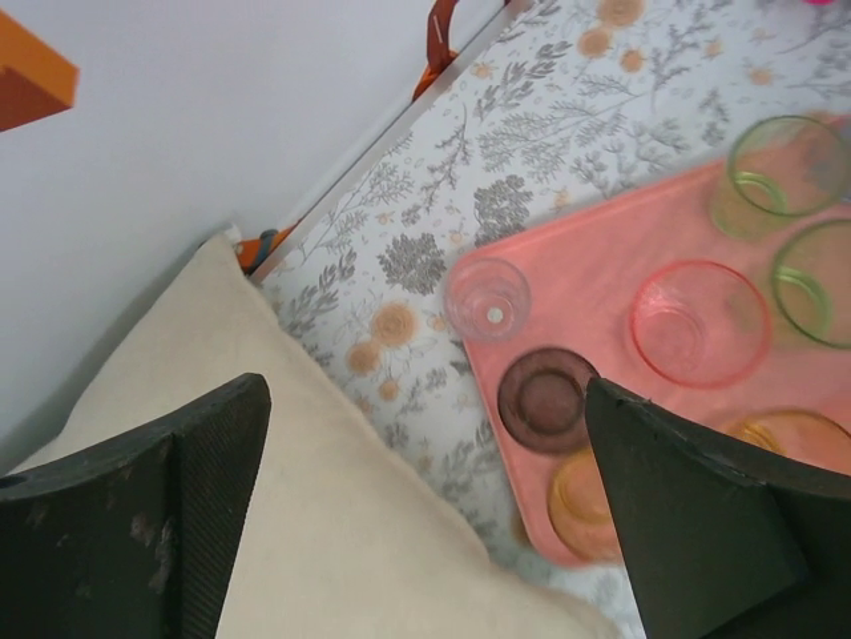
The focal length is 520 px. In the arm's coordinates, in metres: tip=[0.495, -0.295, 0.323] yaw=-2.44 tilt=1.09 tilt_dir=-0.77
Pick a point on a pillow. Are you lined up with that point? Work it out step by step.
Pillow: at (353, 551)
Going straight down, the gripper lands at: (499, 415)
Offset right in the image ≈ -0.081 m
Offset up in the image ≈ -0.083 m
Image right, in the arm's axes = (cos(yaw), sin(yaw)) = (cos(-2.44), sin(-2.44)) = (-0.764, -0.645)
Image up, in the arm's axes = (-sin(yaw), cos(yaw)) = (0.645, -0.764)
Move = offset right × image right + offset up × image up = -0.081 × (-0.764, -0.645) + (-0.083) × (0.645, -0.764) = (0.008, 0.116) m
New position = tip + move = (0.495, -0.295) + (0.008, 0.116) = (0.503, -0.179) m
Distance to move = √(0.008² + 0.116²) = 0.116 m
Lined up (within 0.02 m)? 0.116 ≥ 0.02, so no
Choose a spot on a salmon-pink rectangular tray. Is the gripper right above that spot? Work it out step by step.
Salmon-pink rectangular tray: at (587, 260)
Going straight down, the gripper lands at: (499, 415)
Offset right in the image ≈ 0.077 m
Offset up in the image ≈ 0.130 m
Image right, in the arm's axes = (cos(yaw), sin(yaw)) = (cos(-2.44), sin(-2.44)) = (-0.764, -0.645)
Image up, in the arm's axes = (-sin(yaw), cos(yaw)) = (0.645, -0.764)
Move = offset right × image right + offset up × image up = 0.077 × (-0.764, -0.645) + 0.130 × (0.645, -0.764) = (0.025, -0.149) m
New position = tip + move = (0.495, -0.295) + (0.025, -0.149) = (0.520, -0.444) m
Distance to move = √(0.025² + (-0.149)²) = 0.151 m
Lined up (within 0.02 m)? 0.151 ≥ 0.02, so no
